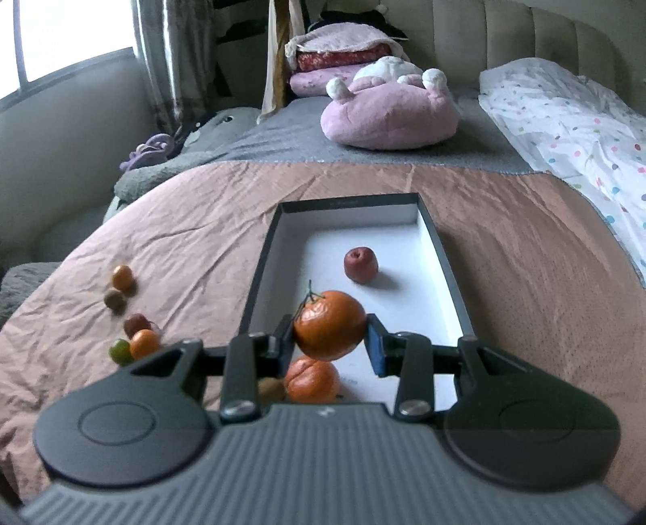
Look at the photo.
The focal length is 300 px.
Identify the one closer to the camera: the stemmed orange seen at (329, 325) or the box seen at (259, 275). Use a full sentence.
Between the stemmed orange seen at (329, 325) and the box seen at (259, 275), the one that comes first in depth is the stemmed orange.
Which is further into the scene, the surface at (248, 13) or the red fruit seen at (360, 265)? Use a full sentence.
Depth comparison of the surface at (248, 13) and the red fruit seen at (360, 265): the farther is the surface at (248, 13).
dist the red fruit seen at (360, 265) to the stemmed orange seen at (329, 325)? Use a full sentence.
The distance of the red fruit seen at (360, 265) from the stemmed orange seen at (329, 325) is about 17.9 centimeters.
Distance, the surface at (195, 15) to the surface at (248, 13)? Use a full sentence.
A string stretched from the surface at (195, 15) to the surface at (248, 13) would measure 33.1 centimeters.
